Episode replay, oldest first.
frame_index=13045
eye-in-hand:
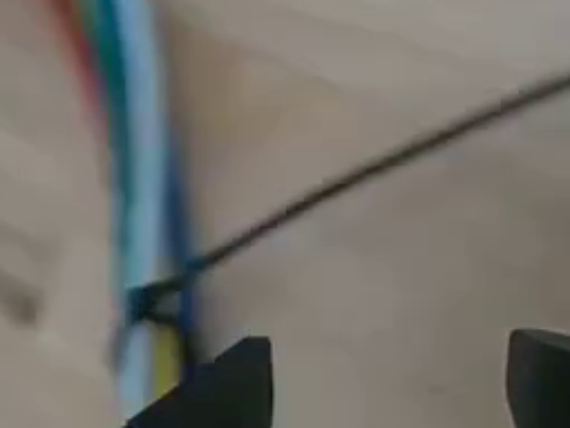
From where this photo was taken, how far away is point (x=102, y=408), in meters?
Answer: 0.19 m.
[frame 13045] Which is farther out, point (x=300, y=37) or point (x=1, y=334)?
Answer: Point (x=1, y=334).
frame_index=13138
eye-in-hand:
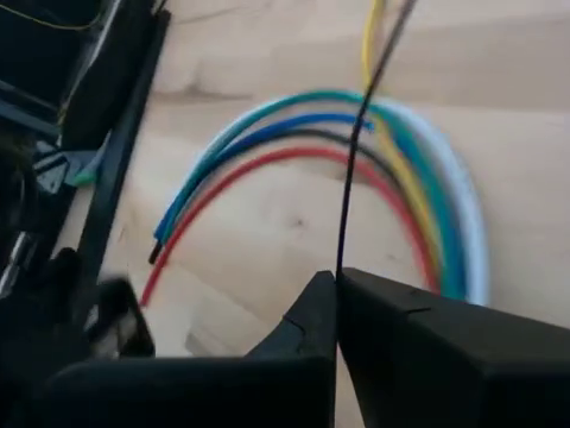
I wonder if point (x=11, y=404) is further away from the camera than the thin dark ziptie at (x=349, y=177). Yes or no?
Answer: No.
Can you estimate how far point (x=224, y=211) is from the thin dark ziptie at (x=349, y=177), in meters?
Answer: 0.10 m.
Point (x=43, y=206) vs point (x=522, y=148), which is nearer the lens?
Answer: Point (x=522, y=148).
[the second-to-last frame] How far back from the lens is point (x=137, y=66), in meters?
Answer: 0.18 m.
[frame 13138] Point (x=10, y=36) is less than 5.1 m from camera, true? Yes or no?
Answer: Yes.
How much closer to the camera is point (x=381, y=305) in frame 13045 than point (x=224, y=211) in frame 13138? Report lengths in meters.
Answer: 0.12 m.
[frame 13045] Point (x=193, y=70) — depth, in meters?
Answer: 0.17 m.
